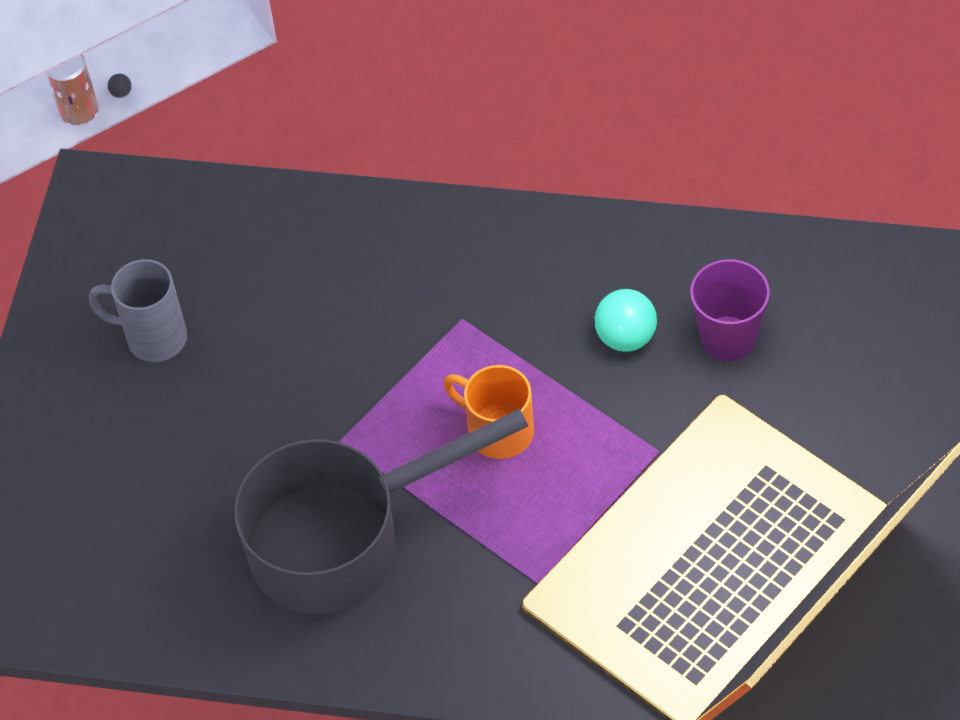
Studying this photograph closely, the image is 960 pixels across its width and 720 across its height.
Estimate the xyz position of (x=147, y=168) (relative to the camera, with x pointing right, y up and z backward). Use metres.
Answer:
(-0.413, 0.238, -3.103)

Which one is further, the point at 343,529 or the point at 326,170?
the point at 326,170

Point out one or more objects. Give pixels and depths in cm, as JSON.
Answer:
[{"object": "pot", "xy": [333, 517], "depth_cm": 280.6}, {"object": "mug", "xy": [494, 403], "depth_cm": 287.2}]

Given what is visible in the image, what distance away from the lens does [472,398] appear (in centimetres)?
283.1

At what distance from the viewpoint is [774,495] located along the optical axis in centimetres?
277.8

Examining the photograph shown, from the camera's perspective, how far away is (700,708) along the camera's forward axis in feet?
8.668

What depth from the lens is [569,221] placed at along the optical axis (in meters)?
3.020

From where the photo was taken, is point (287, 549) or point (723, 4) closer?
point (287, 549)

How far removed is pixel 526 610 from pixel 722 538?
0.232 metres

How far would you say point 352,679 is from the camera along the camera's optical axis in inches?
106.22

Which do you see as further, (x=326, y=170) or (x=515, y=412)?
(x=326, y=170)

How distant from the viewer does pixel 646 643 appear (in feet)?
8.814

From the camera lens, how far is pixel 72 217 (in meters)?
3.067

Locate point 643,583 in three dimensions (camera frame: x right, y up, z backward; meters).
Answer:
(0.179, -0.244, -2.728)

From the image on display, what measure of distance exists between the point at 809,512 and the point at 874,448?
11.9 cm

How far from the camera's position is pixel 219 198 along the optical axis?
3070mm

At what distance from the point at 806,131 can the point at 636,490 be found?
1360 millimetres

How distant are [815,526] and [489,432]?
37.6 centimetres
